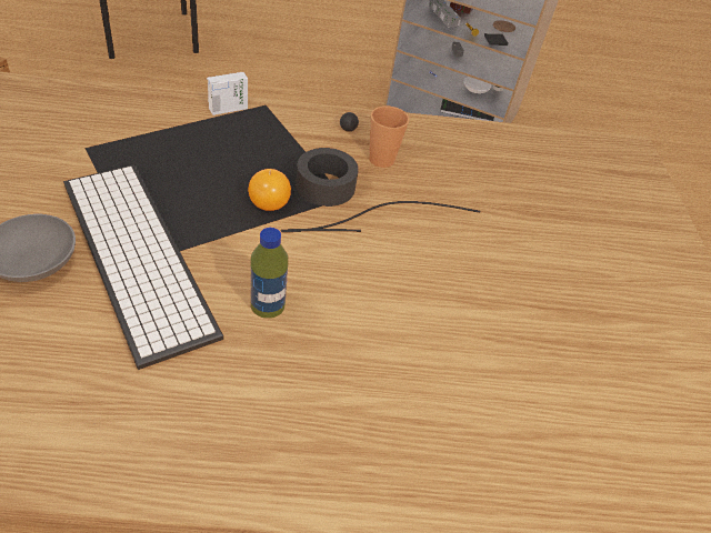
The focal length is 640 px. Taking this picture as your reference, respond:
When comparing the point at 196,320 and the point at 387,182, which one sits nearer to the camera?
the point at 196,320

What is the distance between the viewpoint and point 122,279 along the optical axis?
38.91 inches

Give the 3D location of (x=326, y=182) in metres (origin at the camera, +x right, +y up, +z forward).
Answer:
(-0.053, 0.151, 1.155)

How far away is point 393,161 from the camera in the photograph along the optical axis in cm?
128.6

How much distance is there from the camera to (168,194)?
1.152 m

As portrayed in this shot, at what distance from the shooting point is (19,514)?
755 millimetres

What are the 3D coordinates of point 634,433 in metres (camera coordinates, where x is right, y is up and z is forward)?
(0.395, -0.237, 0.936)

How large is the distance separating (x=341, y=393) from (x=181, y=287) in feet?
0.985

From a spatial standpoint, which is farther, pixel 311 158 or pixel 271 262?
pixel 311 158

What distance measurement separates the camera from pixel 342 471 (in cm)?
83.8

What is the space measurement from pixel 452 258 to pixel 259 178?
1.195 feet

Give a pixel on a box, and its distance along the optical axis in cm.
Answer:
(228,92), 131.4 cm

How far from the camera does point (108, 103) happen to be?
4.329ft

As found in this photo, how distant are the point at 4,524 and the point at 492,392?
1.215 meters

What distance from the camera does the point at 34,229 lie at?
1032 mm

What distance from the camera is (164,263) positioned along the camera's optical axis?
101.7 centimetres

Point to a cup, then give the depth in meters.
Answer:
(386, 136), 1.218 meters

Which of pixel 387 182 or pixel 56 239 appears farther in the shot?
pixel 387 182

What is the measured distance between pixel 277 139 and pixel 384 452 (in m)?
0.700

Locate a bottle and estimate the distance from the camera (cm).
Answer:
[269,275], 92.0 cm
